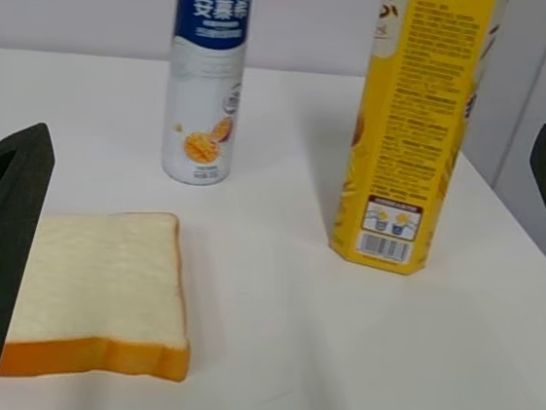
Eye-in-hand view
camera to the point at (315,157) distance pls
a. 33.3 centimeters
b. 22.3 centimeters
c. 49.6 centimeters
c

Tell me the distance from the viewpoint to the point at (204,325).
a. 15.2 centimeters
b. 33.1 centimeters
b

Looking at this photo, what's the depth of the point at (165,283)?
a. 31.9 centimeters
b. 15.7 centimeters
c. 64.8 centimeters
a

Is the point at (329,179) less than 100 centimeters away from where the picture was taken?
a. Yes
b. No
a

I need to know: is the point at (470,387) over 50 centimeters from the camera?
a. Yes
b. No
b

